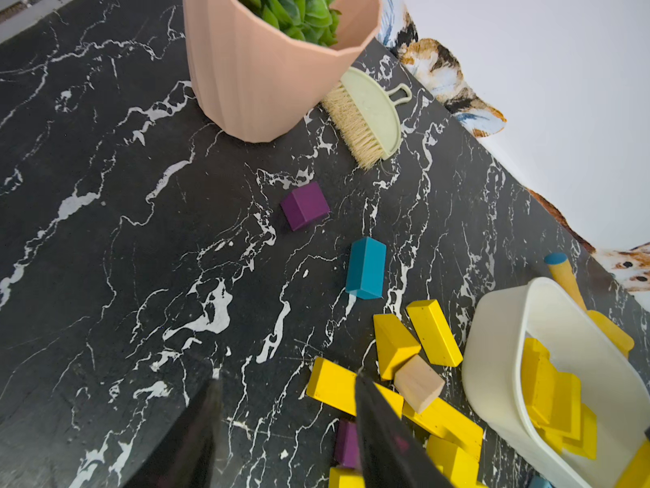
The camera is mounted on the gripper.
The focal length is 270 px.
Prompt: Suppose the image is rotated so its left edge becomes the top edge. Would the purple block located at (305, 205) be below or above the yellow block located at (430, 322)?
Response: above

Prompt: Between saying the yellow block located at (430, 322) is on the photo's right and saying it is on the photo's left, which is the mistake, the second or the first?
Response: the second

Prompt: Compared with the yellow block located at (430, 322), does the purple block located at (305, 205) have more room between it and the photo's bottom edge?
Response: yes

